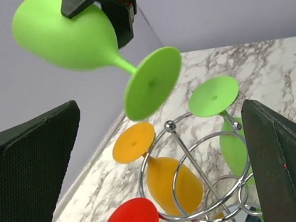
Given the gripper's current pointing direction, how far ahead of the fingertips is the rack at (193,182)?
8cm.
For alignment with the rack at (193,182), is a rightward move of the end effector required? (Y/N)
Y.
